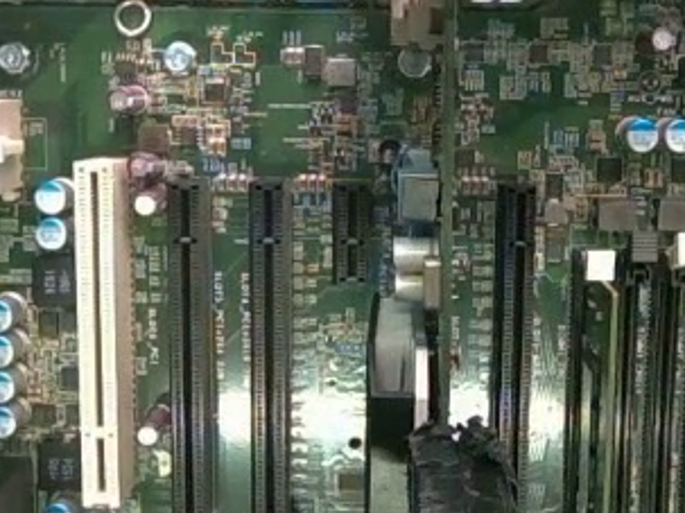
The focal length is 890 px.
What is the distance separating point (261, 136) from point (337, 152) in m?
0.020

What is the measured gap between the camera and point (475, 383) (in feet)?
0.754

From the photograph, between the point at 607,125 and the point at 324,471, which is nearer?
the point at 607,125

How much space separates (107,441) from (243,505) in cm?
4.0

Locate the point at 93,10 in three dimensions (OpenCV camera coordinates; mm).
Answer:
(-61, -61, 221)

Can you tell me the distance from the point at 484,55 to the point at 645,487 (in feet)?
0.391

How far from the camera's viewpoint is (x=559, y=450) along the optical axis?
231 millimetres

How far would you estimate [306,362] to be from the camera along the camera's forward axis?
0.233 metres

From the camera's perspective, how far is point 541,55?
0.216 m

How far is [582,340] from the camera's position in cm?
22.5

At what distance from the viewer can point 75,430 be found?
240 mm

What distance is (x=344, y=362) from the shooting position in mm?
232

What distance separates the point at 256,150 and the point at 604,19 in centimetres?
9.3

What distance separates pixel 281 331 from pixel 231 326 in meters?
0.013

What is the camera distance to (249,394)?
9.26 inches

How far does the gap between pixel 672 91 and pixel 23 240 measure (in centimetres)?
16.8

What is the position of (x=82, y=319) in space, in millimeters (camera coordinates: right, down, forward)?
(-63, 15, 223)

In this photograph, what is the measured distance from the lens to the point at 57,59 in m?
0.223

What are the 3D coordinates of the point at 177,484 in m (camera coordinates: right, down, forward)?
(-0.042, 0.058, 0.238)
